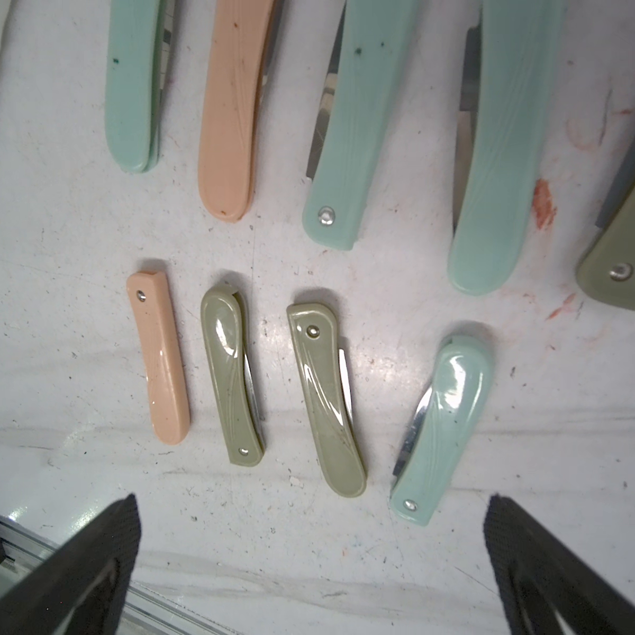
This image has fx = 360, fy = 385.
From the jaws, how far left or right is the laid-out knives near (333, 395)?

right 10 mm

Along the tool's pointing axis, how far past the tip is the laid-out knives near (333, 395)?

roughly 69 mm

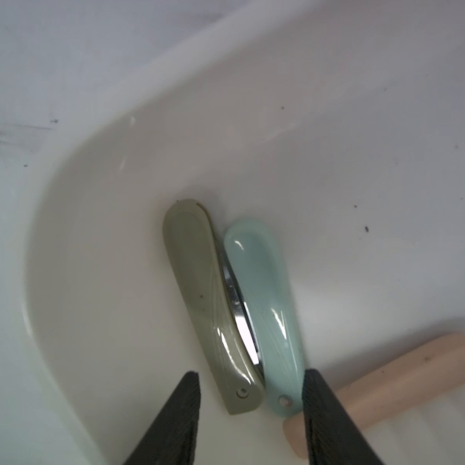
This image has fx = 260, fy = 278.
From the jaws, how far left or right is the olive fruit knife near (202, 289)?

left 15 mm

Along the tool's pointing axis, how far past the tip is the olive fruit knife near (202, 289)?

roughly 25 mm

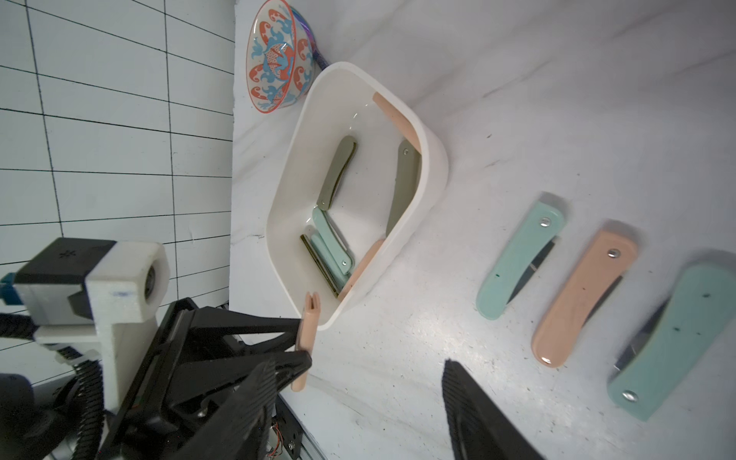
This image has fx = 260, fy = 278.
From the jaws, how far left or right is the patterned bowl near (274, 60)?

left 123 mm

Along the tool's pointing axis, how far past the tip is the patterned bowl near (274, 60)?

roughly 369 mm

